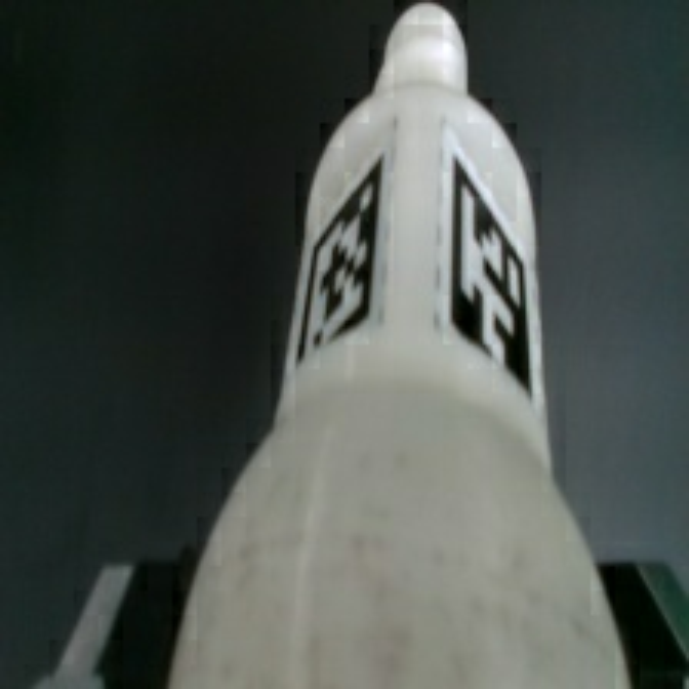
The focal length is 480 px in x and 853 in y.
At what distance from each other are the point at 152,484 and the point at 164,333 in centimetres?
3.2

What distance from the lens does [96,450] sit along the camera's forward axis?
7.15 inches

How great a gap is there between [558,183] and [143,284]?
0.171 meters

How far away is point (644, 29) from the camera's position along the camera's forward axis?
0.706 ft

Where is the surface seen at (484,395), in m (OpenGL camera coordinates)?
(0.021, -0.005, -0.076)

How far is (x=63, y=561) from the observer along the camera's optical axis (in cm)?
17.8

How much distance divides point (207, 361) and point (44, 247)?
0.066 meters

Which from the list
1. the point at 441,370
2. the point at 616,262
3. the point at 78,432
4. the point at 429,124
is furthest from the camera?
the point at 616,262

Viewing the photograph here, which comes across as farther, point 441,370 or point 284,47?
point 284,47

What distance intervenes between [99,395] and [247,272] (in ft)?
0.198

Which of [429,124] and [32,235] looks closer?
[429,124]

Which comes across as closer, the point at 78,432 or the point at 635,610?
the point at 635,610

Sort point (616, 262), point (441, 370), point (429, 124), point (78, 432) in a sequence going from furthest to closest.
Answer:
point (616, 262)
point (78, 432)
point (429, 124)
point (441, 370)

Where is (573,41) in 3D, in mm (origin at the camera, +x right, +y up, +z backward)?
(97, 73, -212)

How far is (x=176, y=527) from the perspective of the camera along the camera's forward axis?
0.598 feet

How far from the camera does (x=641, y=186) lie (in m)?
0.210

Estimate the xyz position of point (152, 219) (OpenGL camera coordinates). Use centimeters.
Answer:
(-7.7, 2.6, -18.9)

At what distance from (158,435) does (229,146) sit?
0.069 metres

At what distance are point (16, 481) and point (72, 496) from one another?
0.020 metres

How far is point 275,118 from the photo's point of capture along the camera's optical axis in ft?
0.646

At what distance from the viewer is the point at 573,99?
8.25 inches

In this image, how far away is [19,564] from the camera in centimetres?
17.6

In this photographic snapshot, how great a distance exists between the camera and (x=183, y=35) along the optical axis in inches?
7.72
